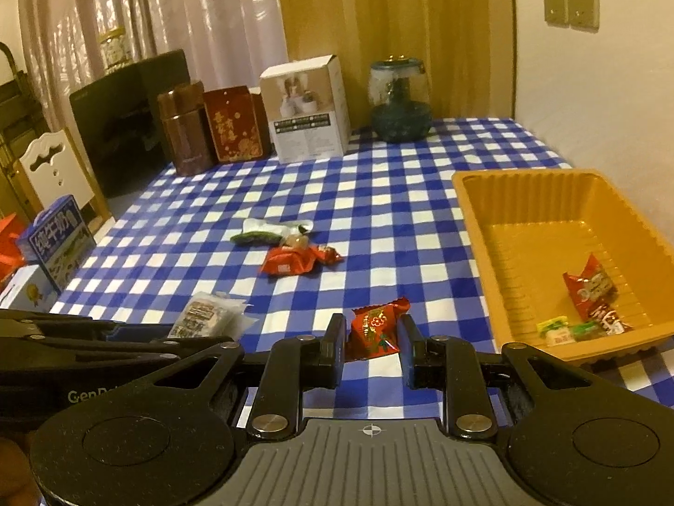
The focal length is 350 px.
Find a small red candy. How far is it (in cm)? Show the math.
Pixel: (375, 329)
Endpoints: (373, 305), (382, 356)
Size in the image = sqrt((382 - 373)^2 + (356 - 305)^2) = 52 px
Real size: about 2.2 cm
Distance = focal length * real size / size in the image = 350 * 2.2 / 52 = 14.8 cm
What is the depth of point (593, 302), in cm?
27.5
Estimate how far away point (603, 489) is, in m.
0.03
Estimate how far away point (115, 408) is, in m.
0.05
